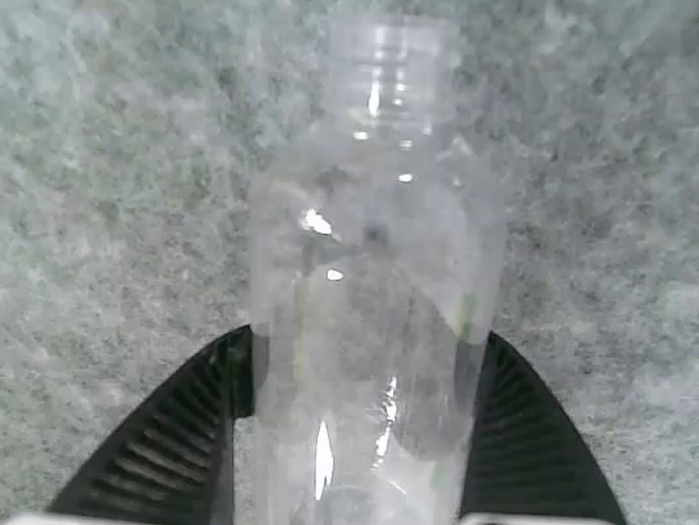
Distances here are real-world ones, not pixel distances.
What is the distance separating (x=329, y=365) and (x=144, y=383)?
1.89 inches

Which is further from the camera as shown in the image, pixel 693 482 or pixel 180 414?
pixel 693 482

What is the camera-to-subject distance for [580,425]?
14.1 cm

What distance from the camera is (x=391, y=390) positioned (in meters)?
0.131

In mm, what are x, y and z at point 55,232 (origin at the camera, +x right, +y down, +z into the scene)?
(-63, -6, 127)

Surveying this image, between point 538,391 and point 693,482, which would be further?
point 693,482

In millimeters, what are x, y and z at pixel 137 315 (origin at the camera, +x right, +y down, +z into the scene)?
(-48, 12, 135)

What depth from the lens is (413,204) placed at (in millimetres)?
112

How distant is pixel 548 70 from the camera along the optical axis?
4.14 inches

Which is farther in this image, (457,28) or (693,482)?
(693,482)

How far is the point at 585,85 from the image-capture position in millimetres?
106

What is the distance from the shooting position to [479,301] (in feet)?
0.396

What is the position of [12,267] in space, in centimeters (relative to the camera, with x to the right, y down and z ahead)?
(-7.4, 0.1, 13.2)

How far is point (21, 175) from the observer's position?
12.2 cm

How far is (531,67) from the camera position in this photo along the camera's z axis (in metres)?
0.105

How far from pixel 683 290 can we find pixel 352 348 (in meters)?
0.070

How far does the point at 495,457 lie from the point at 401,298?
1.51 inches

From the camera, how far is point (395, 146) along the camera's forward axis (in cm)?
10.7

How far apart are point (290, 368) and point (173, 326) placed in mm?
29

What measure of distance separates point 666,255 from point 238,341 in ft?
0.293

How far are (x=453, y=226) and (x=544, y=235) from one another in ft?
0.068
